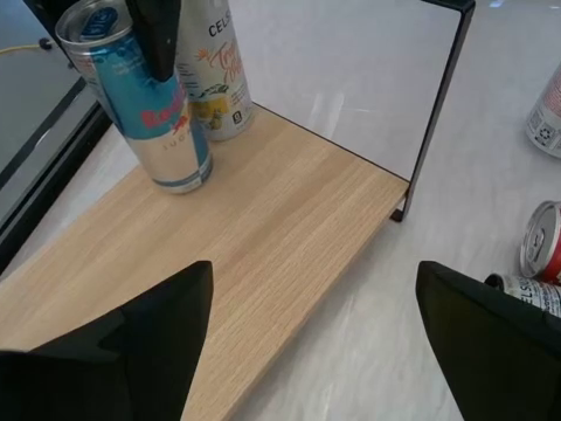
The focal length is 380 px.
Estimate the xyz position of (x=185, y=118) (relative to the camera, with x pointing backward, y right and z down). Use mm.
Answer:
(-259, -66, -63)

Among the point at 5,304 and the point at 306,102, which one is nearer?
the point at 5,304

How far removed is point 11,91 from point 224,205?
2.182m

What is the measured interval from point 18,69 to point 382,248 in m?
2.393

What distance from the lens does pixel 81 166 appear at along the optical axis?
0.397m

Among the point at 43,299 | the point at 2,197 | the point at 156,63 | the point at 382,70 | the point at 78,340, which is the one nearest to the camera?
the point at 78,340

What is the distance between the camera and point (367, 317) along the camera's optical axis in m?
0.279

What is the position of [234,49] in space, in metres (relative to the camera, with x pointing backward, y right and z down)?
(-0.270, -0.033, -0.115)

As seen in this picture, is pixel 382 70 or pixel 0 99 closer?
pixel 382 70

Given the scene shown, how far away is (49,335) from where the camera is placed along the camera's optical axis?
25.0 centimetres

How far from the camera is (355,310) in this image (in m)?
0.283

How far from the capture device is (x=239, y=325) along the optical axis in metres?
0.239

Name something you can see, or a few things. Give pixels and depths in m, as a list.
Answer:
- slim blue-and-silver can (145, 111): 0.234 m
- pale can (212, 75): 0.271 m

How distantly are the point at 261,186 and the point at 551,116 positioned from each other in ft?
0.797

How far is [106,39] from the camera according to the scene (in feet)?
0.639

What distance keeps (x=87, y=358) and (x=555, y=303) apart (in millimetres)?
246

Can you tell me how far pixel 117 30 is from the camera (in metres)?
0.197

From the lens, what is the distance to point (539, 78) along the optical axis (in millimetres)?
388
